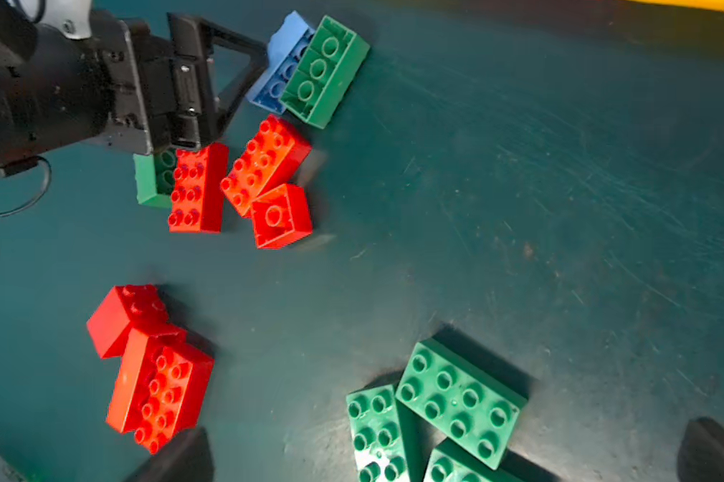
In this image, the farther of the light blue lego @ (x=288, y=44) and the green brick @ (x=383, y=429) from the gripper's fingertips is the light blue lego.
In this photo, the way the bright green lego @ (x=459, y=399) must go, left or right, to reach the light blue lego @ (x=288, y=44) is left.
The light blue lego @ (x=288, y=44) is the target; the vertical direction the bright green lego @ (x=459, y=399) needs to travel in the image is up.
